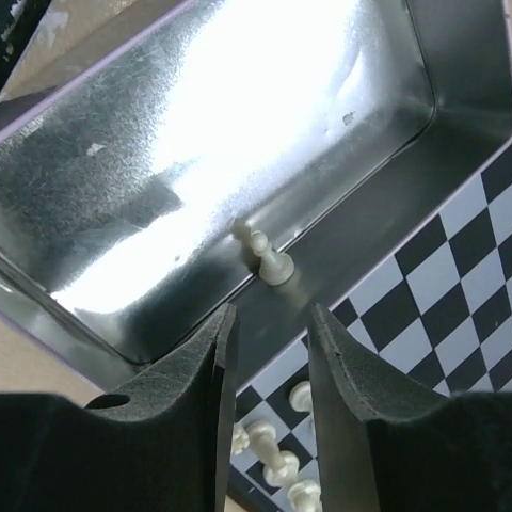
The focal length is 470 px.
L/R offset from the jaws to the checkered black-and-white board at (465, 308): Right: 115 mm
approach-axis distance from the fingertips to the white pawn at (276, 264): 43 mm
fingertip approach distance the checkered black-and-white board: 71 mm
